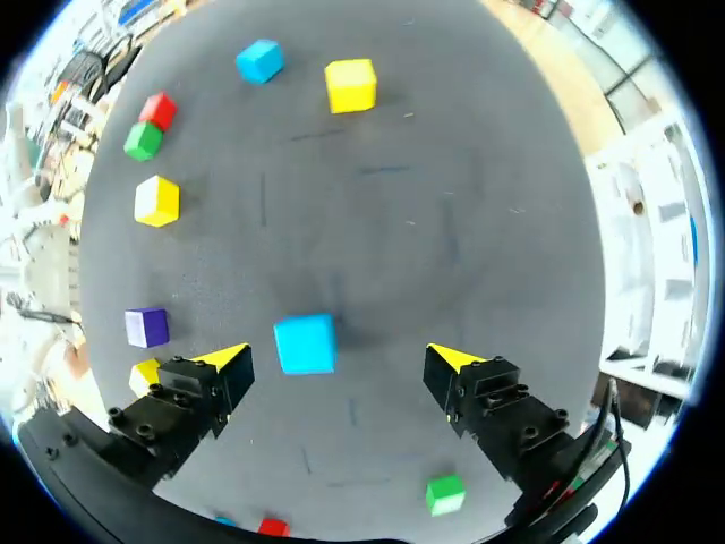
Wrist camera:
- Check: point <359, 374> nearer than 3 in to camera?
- No
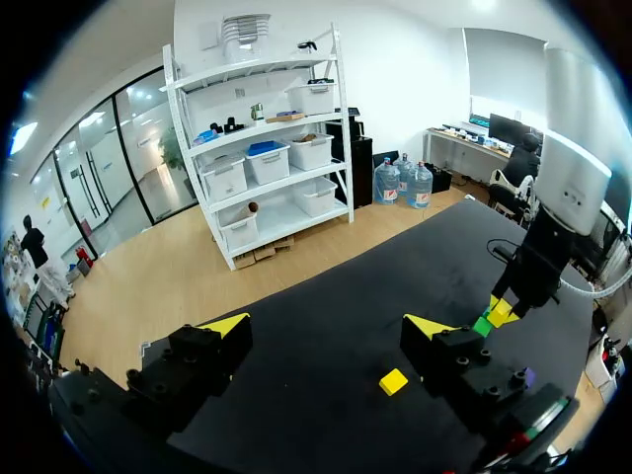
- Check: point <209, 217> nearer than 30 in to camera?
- No
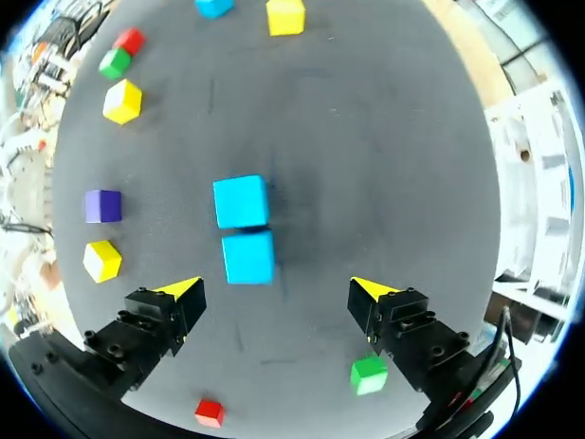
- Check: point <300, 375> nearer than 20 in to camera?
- Yes
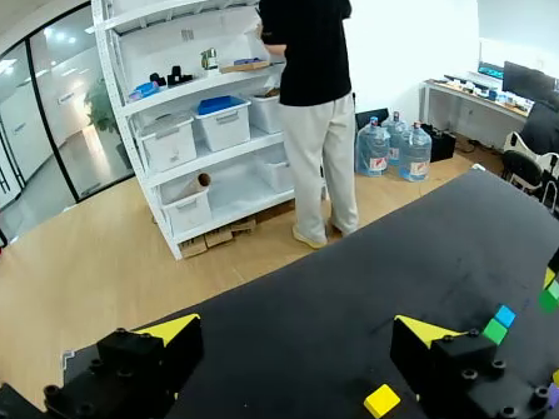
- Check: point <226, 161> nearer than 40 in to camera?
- No
